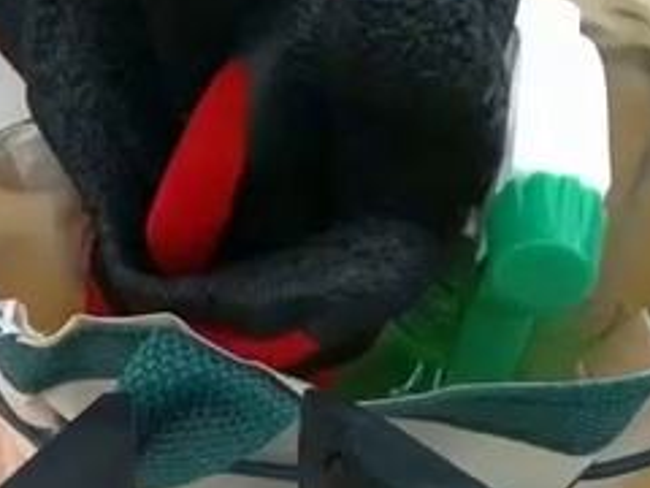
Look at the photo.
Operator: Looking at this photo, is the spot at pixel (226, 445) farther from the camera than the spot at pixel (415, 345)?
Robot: No
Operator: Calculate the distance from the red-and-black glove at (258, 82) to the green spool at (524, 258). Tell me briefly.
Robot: Roughly 45 millimetres.
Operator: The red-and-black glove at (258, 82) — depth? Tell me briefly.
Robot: It's about 130 millimetres away.
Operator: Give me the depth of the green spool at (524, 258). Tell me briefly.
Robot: Looks like 128 millimetres.
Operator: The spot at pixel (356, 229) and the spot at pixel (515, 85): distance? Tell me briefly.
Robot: It comes to 37 millimetres.
